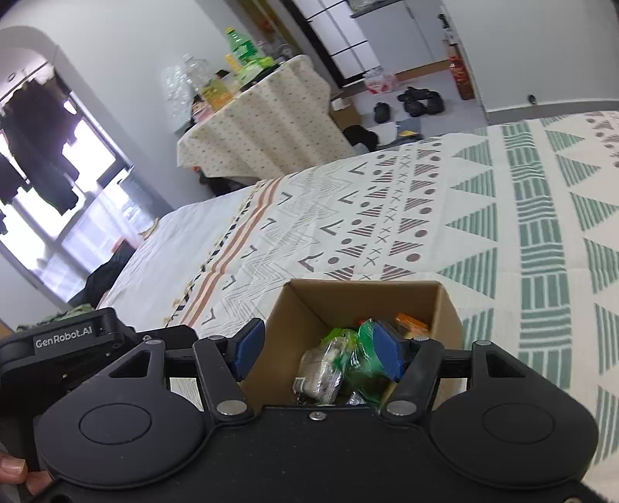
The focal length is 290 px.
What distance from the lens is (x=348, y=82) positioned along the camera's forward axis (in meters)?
2.848

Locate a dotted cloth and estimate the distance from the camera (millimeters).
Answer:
[263,124], 777 millimeters

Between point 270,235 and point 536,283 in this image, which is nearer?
point 536,283

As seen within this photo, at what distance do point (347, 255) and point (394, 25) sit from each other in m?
2.395

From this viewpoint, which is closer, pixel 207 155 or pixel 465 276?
pixel 465 276

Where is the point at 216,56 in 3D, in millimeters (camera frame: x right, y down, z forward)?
(-593, -1154, 1322)

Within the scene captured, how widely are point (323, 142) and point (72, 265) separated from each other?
245.9cm

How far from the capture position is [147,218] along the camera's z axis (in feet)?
7.291

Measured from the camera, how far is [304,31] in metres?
2.426

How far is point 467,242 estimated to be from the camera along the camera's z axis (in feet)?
1.010

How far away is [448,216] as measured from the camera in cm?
35.4

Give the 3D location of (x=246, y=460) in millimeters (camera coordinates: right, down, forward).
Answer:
(-13, 37, 41)

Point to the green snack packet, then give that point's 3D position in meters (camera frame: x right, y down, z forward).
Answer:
[366,358], at (0.034, 0.073, 0.190)

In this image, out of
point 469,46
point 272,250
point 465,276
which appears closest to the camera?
point 465,276

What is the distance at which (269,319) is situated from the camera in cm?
24.8

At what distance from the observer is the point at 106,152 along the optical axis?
214.3 cm

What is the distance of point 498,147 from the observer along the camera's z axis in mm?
375

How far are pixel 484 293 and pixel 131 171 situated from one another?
224.6 centimetres

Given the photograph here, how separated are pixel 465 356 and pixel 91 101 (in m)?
1.896
